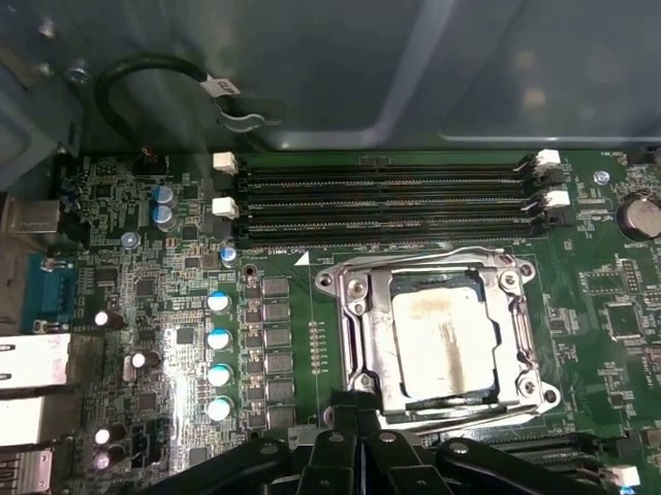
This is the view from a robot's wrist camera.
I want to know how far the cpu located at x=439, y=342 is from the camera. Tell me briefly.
Relative to the camera, the cpu located at x=439, y=342 sits at a depth of 171mm.
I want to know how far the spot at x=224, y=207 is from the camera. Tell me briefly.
Relative to the camera, the spot at x=224, y=207 sits at a depth of 164mm.
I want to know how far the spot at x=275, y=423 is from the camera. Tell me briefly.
Relative to the camera, the spot at x=275, y=423 sits at a depth of 161mm.
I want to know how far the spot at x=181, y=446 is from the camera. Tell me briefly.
Relative to the camera, the spot at x=181, y=446 sits at a depth of 157mm.
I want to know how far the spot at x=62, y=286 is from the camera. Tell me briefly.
Relative to the camera, the spot at x=62, y=286 sits at a depth of 162mm.
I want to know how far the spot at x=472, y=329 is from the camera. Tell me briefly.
Relative to the camera, the spot at x=472, y=329 sits at a depth of 174mm.
